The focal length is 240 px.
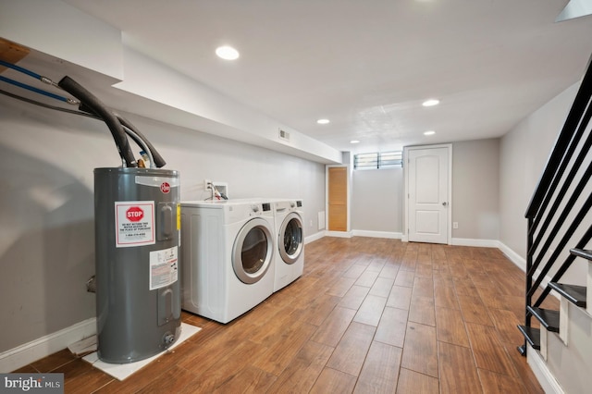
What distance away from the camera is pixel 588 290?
39.0 inches

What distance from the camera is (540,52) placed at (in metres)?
1.66

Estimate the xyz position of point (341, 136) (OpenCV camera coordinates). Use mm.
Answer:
(774, -1024, 4113)

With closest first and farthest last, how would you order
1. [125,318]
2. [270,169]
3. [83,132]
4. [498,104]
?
[125,318] → [83,132] → [498,104] → [270,169]

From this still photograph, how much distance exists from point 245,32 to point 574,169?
188cm

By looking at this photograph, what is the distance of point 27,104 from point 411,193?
18.1 ft

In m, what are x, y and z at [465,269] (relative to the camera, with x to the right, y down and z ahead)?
(2.32, 0.99, 3.33)

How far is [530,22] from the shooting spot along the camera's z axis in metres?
1.37

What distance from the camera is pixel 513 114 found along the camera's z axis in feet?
9.96

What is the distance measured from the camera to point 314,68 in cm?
189

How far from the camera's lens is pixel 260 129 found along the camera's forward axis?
291 centimetres

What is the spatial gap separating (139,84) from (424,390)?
2.57 meters

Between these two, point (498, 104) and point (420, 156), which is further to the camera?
point (420, 156)

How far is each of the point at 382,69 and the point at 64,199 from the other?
8.17ft

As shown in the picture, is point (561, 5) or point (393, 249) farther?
point (393, 249)

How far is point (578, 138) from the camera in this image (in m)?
1.12

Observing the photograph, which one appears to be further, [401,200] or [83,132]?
[401,200]

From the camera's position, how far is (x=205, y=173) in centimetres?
271

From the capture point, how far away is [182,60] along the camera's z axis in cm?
177

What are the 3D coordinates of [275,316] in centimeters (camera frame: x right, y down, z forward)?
(-18, 103, 210)

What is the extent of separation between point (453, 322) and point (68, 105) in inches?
131

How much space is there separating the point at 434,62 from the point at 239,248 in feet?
6.74

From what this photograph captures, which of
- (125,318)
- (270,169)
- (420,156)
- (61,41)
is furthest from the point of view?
(420,156)
